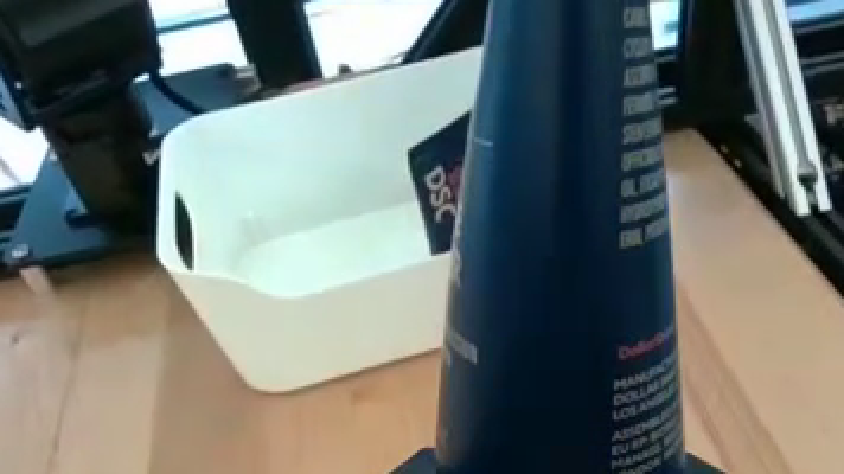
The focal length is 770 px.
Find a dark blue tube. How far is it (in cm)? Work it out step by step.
Position in the image: (560, 458)
Edge pixels: (451, 290), (672, 290)
Span in the image = 672 − 451 = 221 px
Physical span ≈ 2.3 cm
Depth = focal length × physical span ÷ span in the image = 770 × 2.3 ÷ 221 = 8.0 cm
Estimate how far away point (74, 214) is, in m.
0.441
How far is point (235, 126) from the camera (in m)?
0.393
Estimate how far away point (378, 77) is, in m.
0.398
